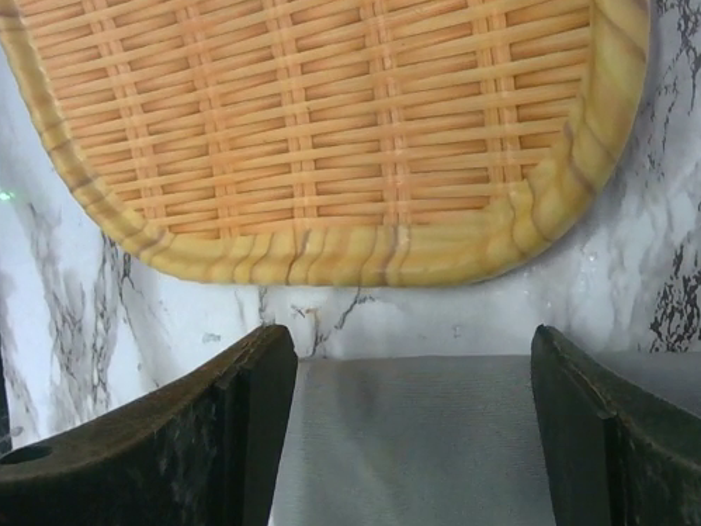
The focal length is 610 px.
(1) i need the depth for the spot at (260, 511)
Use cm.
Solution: 12.4 cm.
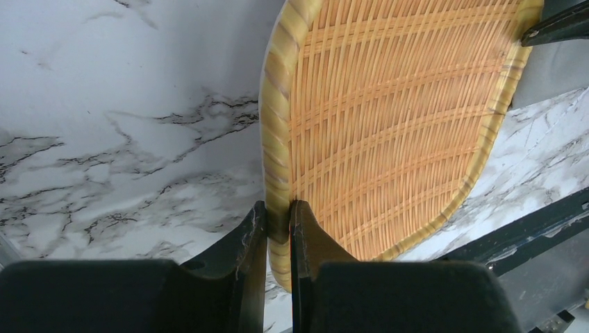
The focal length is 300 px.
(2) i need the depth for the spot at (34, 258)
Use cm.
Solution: 15.1 cm.
